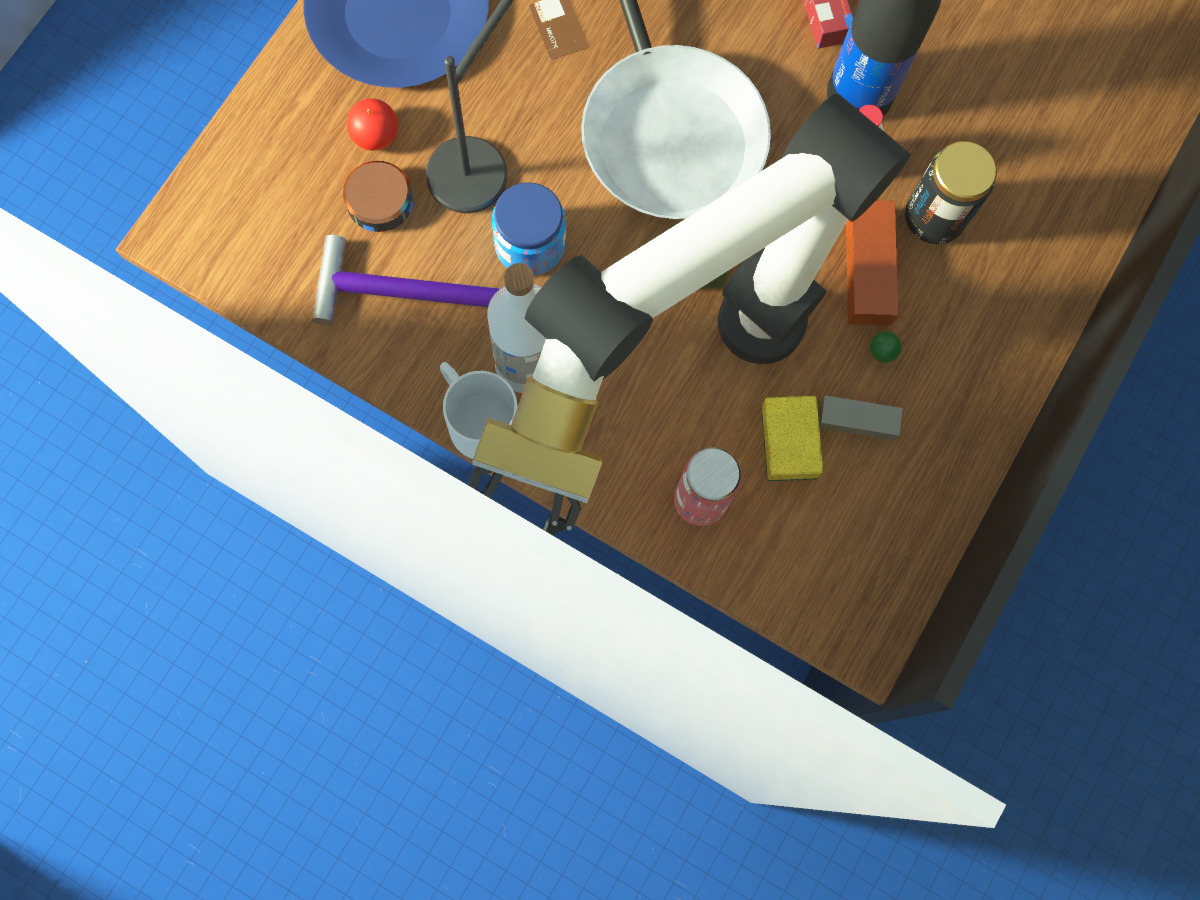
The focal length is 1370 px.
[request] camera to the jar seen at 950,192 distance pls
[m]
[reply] Approx. 1.62 metres.
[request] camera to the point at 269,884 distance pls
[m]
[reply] Approx. 2.31 metres.
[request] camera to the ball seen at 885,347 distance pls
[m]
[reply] Approx. 1.68 metres.
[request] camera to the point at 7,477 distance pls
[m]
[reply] Approx. 2.46 metres.
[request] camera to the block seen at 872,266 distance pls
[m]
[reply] Approx. 1.70 metres.
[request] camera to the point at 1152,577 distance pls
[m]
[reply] Approx. 2.48 metres.
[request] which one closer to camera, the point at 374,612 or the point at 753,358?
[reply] The point at 753,358.
